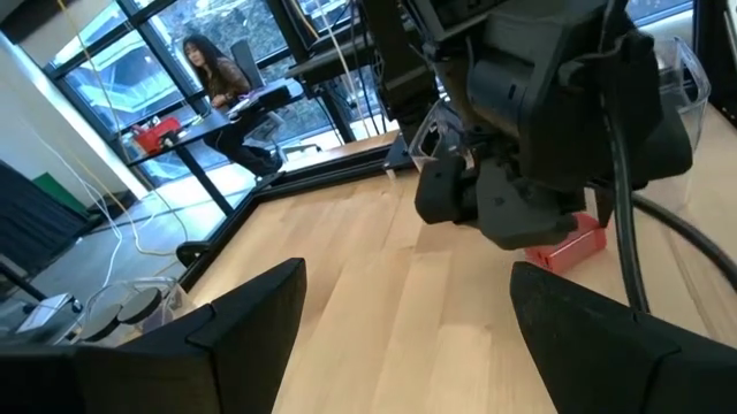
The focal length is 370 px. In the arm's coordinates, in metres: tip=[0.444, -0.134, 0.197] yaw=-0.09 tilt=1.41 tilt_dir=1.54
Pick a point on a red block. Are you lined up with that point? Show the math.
Red block: at (556, 258)
Going straight down, the gripper lands: below the picture
Offset right in the picture ≈ 0.092 m
Offset up in the picture ≈ 0.166 m
Picture right, in the arm's axes = (cos(yaw), sin(yaw)) = (cos(-0.09), sin(-0.09)) = (0.996, -0.090)
Picture up, in the arm's axes = (-sin(yaw), cos(yaw)) = (0.090, 0.996)
Move = offset right × picture right + offset up × picture up = 0.092 × (0.996, -0.090) + 0.166 × (0.090, 0.996) = (0.107, 0.157) m
Target = tip + move = (0.444, -0.134) + (0.107, 0.157) = (0.551, 0.023) m
Length of the move = √(0.107² + 0.157²) = 0.190 m
Lined up (within 0.02 m)? 0.190 ≥ 0.02, so no
